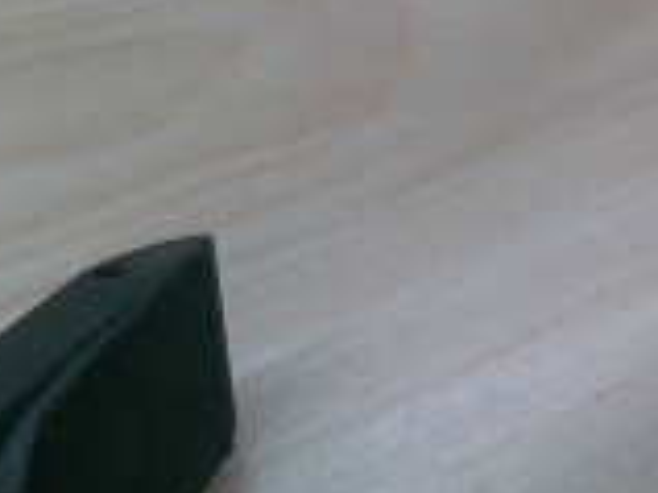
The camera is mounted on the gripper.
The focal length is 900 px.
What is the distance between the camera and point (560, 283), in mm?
About 118 mm.
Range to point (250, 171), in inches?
Around 5.0 in.
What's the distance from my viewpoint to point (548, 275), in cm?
That's 11.9 cm.
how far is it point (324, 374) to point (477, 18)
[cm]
~6.3 cm
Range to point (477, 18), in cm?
Estimated at 14.1 cm.
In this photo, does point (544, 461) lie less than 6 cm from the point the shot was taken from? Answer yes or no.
no
